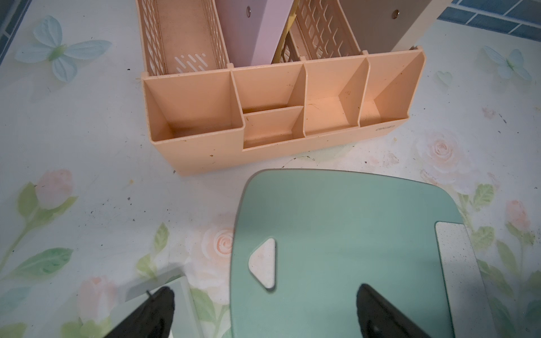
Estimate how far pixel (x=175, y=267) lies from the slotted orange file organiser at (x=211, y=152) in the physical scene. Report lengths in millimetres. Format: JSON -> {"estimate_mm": 135}
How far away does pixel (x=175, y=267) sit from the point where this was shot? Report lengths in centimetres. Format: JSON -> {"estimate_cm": 22.3}
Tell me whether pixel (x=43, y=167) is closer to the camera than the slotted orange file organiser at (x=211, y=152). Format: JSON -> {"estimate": false}
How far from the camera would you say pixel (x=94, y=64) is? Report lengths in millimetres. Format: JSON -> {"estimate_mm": 274}
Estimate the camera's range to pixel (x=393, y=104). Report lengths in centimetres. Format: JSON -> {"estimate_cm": 28.2}
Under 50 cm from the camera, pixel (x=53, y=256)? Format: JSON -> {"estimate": true}
